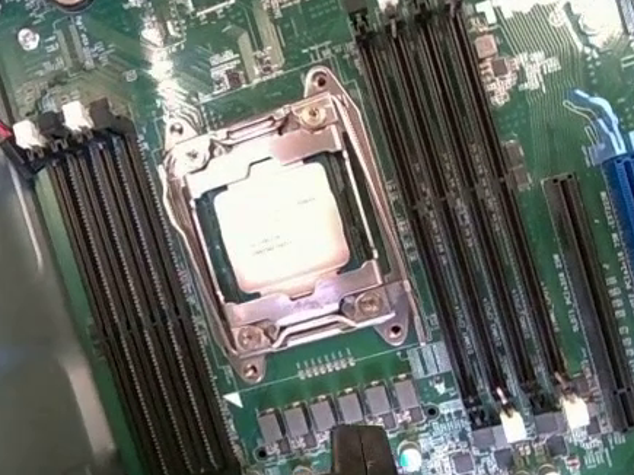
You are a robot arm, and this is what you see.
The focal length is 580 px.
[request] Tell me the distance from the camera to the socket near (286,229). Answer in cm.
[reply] approx. 20.5 cm
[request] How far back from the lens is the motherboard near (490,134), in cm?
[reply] approx. 19.7 cm
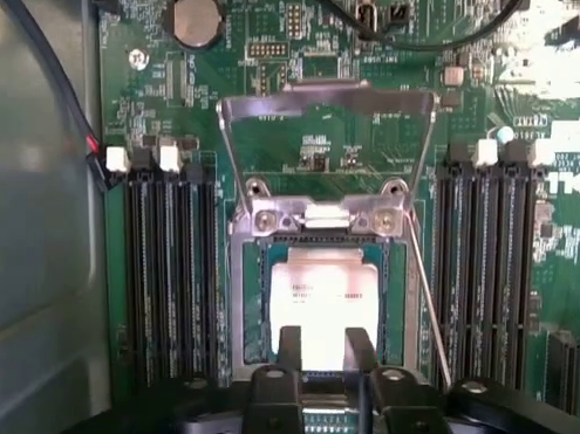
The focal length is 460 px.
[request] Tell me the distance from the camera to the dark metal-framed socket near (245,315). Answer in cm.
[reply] approx. 18.9 cm
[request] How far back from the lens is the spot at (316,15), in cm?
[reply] approx. 17.9 cm
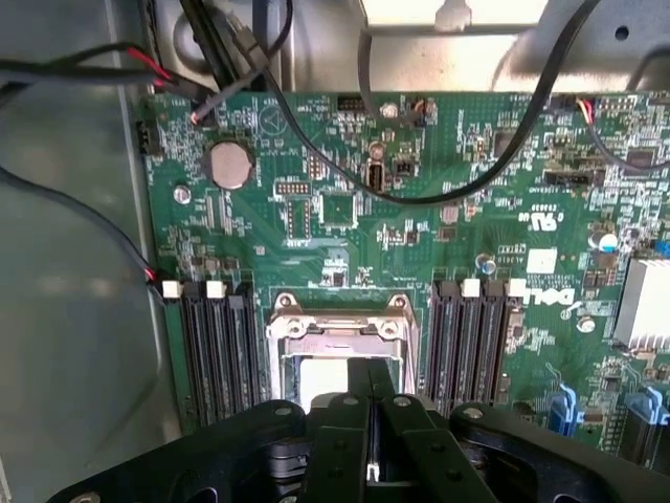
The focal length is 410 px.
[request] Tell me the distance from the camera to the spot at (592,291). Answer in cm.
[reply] approx. 19.8 cm
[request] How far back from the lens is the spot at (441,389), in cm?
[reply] approx. 21.4 cm
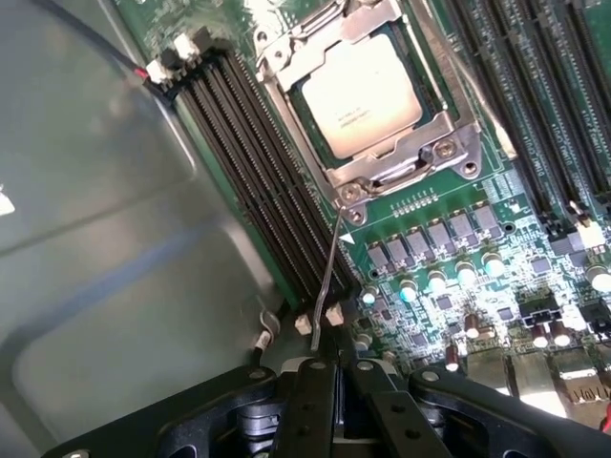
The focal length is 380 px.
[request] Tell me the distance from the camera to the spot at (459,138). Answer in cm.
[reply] approx. 15.6 cm
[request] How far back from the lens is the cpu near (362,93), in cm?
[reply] approx. 15.8 cm
